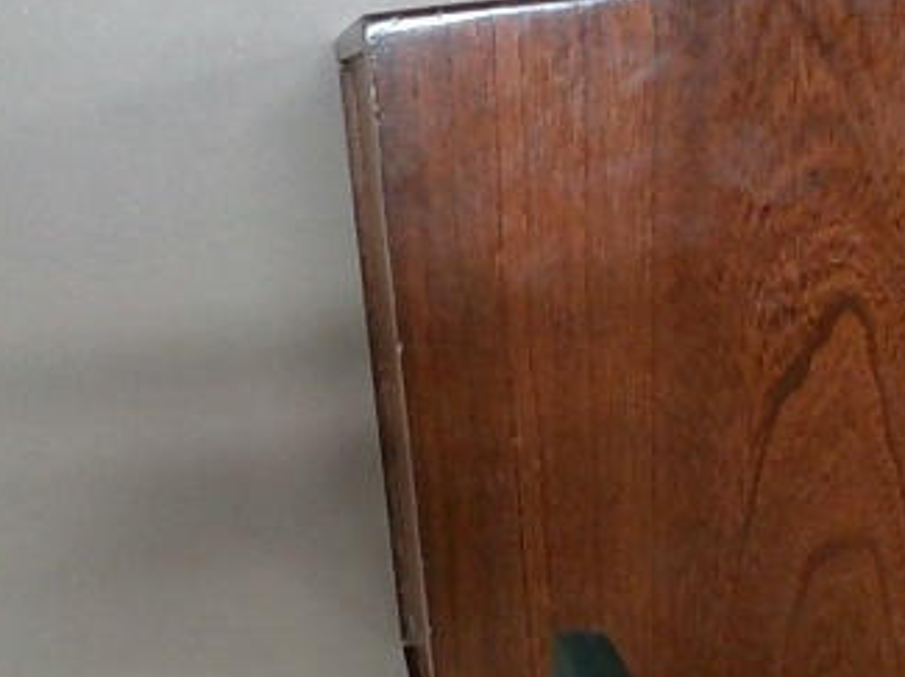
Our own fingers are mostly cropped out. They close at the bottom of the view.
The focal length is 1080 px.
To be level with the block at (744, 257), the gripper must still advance 20.9 centimetres.
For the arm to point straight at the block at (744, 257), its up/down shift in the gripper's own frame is 4.1 centimetres up.
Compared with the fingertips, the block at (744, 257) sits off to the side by 16.1 centimetres right.
